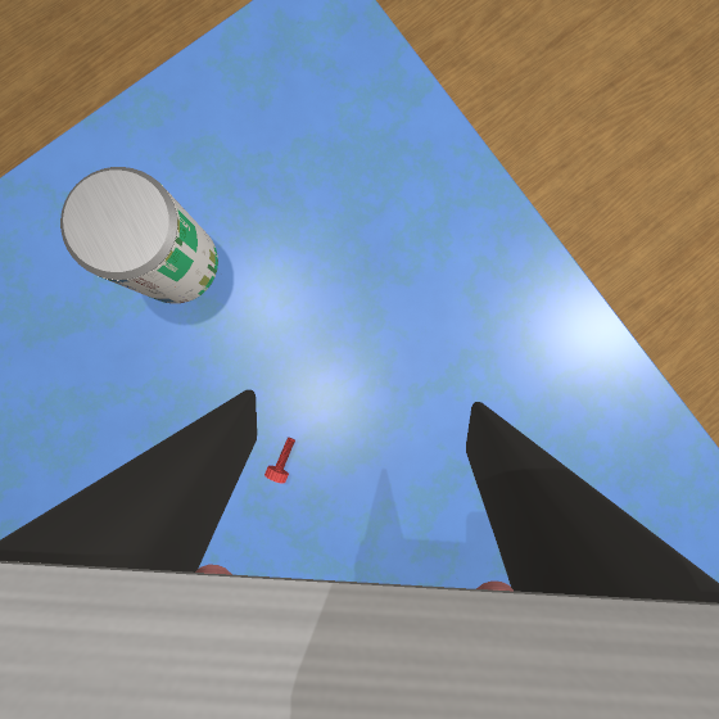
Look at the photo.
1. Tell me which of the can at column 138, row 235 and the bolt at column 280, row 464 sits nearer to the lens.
can
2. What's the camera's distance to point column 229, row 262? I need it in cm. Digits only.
40.2
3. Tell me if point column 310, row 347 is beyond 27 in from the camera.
no
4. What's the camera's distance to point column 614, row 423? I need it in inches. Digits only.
16.4
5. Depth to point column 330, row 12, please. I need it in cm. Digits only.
41.3
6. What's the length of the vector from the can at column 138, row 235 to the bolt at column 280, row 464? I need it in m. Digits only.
0.208
